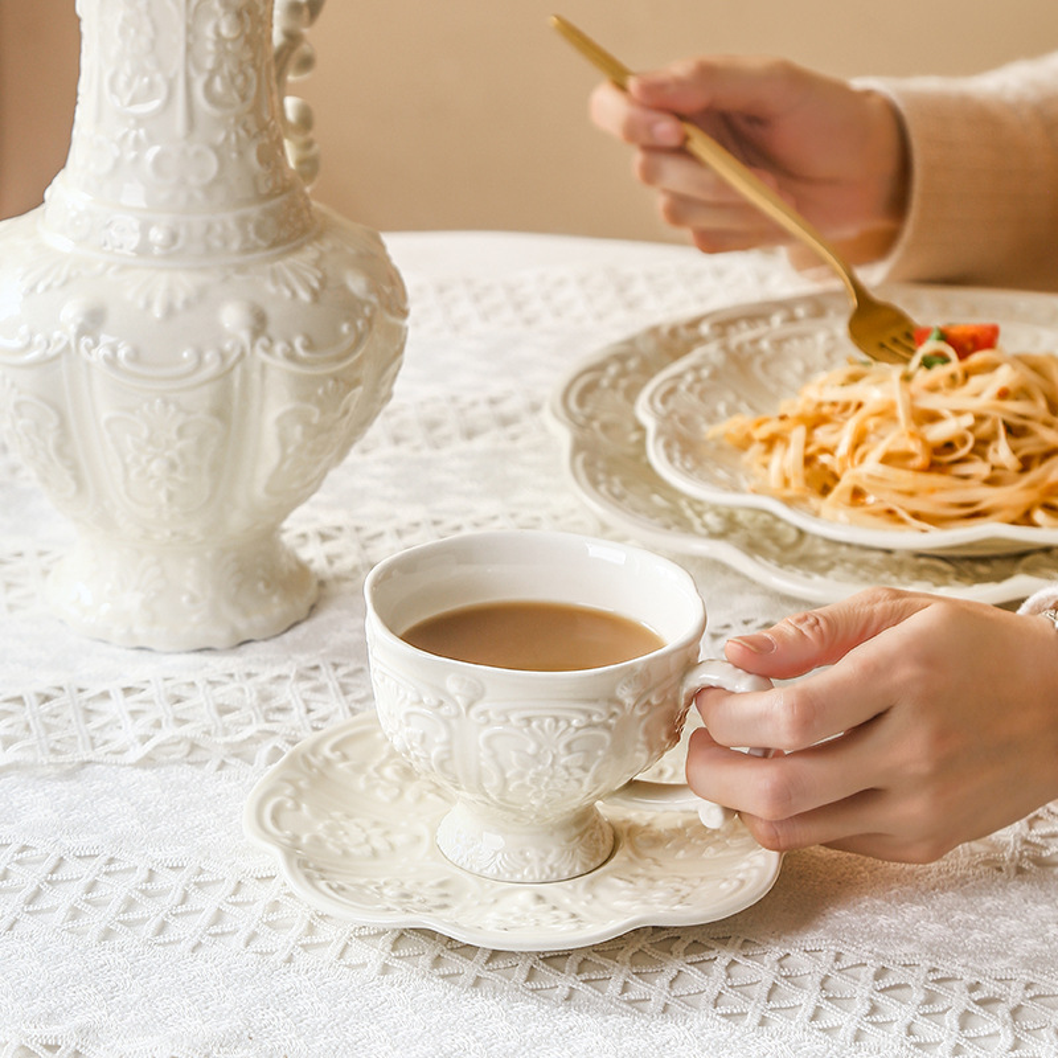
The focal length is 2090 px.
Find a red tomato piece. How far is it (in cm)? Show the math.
Pixel: (962, 336)
Edge pixels: (914, 335), (999, 337)
Size in pixels = sqrt((999 - 914)^2 + (337 - 335)^2) = 85 px
Real size: about 3.4 cm
Distance from the camera = focal length * real size / size in pixels = 2090 * 3.4 / 85 = 83.6 cm
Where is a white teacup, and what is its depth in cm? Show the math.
Pixel: (536, 713)
Edge pixels: (500, 534), (575, 876)
Size in pixels = sqrt((575 - 500)^2 + (876 - 534)^2) = 350 px
Real size: about 9.3 cm
Distance from the camera = focal length * real size / size in pixels = 2090 * 9.3 / 350 = 55.5 cm
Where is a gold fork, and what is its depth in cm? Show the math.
Pixel: (866, 308)
Edge pixels: (554, 15), (914, 351)
Size in pixels = sqrt((914 - 554)^2 + (351 - 15)^2) = 492 px
Real size: about 21.1 cm
Distance from the camera = focal length * real size / size in pixels = 2090 * 21.1 / 492 = 89.6 cm
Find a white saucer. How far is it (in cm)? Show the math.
Pixel: (414, 885)
Edge pixels: (244, 817), (755, 901)
Size in pixels = sqrt((755 - 244)^2 + (901 - 817)^2) = 518 px
Real size: about 14.1 cm
Distance from the camera = focal length * real size / size in pixels = 2090 * 14.1 / 518 = 56.9 cm
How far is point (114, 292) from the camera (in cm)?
64.7
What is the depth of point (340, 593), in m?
0.73
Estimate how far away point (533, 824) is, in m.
0.56
